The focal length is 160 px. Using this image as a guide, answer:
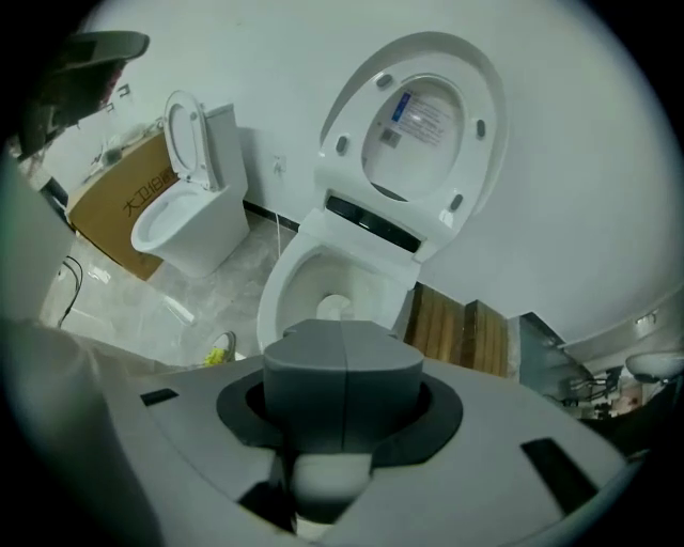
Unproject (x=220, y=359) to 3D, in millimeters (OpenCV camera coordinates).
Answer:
(-520, 381, 549)

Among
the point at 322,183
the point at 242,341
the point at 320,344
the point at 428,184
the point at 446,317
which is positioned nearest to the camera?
the point at 320,344

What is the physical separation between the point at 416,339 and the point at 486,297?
0.512 metres

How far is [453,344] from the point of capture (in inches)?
30.33

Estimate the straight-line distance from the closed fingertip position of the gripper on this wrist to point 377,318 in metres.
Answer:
0.371

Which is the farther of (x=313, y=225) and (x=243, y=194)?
(x=243, y=194)

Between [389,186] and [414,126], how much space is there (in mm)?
167

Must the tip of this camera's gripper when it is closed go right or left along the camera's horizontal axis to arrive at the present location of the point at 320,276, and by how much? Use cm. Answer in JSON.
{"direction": "left", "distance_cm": 7.8}

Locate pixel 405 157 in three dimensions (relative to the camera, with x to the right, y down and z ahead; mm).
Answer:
(165, -293, 352)

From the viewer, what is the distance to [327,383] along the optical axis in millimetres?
57

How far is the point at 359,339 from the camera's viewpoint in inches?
3.62

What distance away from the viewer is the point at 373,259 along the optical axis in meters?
0.488

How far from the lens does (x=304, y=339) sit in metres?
0.087

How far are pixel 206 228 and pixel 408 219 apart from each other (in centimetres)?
81.9

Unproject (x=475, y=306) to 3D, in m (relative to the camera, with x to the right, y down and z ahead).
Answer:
(0.820, 0.216, 0.818)

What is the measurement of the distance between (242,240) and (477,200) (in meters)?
1.125

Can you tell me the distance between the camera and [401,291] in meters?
0.492

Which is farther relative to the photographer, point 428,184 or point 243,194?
point 243,194

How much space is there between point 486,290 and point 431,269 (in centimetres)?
35.5

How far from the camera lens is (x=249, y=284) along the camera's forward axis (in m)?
0.817

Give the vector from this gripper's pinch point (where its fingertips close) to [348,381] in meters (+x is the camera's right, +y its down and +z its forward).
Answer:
(0.010, -0.009, -0.050)

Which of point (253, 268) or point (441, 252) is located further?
point (253, 268)

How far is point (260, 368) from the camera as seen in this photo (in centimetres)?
7.4

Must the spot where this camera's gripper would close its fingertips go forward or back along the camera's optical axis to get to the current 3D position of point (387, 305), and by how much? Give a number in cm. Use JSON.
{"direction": "forward", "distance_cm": 36.1}

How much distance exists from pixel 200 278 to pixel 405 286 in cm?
105.5

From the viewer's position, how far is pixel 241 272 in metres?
0.834

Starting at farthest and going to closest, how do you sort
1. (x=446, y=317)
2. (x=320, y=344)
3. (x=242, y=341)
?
1. (x=446, y=317)
2. (x=242, y=341)
3. (x=320, y=344)
